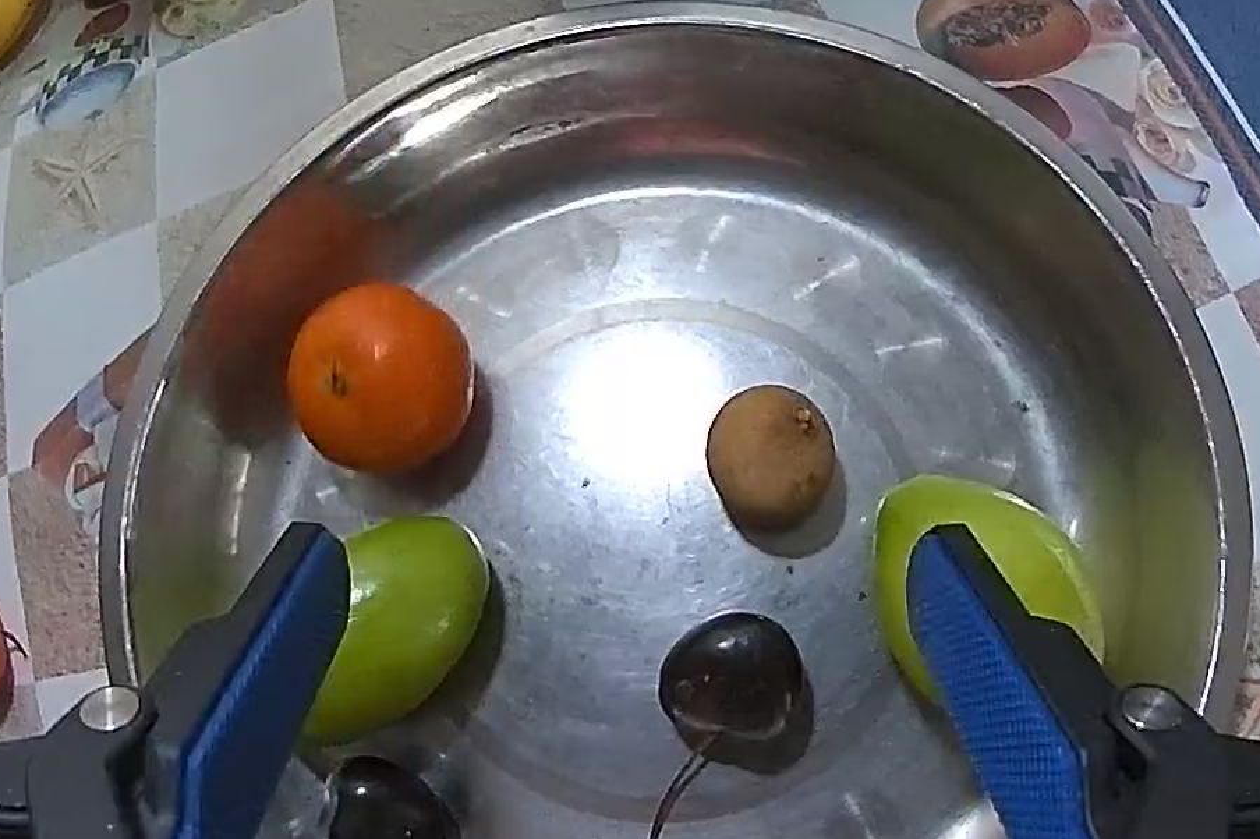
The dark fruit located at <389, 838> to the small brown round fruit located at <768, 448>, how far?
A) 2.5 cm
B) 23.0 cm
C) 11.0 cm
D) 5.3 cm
C
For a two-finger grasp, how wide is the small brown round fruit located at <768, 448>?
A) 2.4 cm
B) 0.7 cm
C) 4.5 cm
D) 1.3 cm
A
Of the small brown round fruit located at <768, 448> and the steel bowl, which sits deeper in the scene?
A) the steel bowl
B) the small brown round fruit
A
